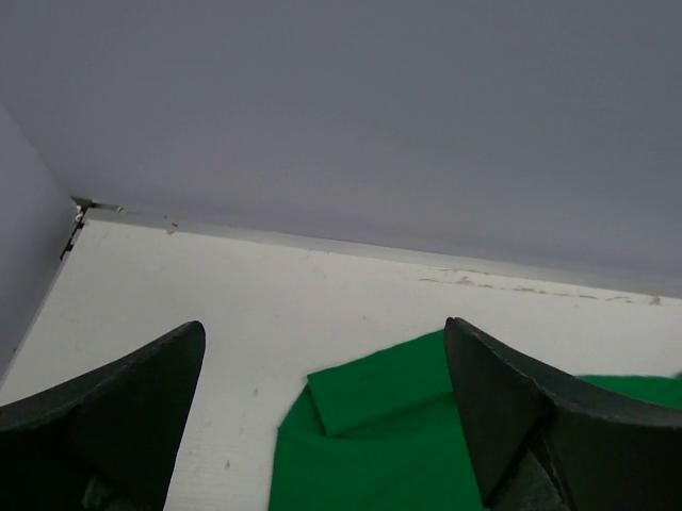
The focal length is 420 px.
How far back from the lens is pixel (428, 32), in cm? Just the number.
27.7
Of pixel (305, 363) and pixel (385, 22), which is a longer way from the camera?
pixel (305, 363)
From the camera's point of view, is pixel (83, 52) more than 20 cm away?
Yep.
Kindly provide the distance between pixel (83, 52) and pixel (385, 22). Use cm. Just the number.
22.6
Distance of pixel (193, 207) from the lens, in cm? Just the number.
44.9
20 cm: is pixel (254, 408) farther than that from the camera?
Yep.
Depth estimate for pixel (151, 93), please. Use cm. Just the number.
33.3
